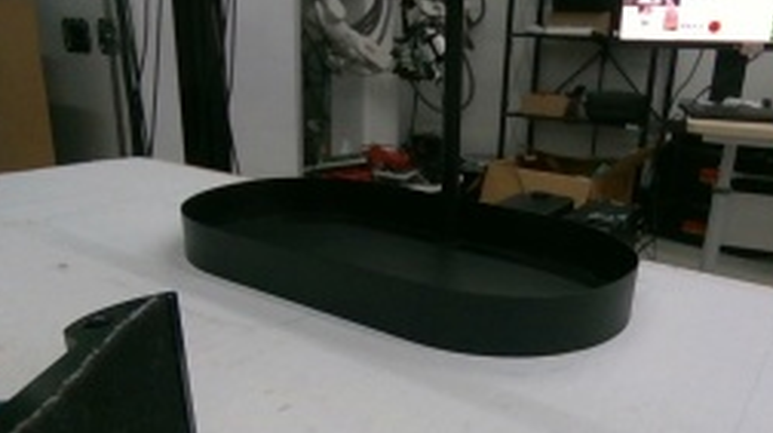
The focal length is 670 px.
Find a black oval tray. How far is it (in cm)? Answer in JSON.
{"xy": [480, 302], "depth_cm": 29.5}
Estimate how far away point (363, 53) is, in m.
2.87
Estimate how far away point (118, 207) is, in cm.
52.8
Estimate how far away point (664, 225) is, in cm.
266.2
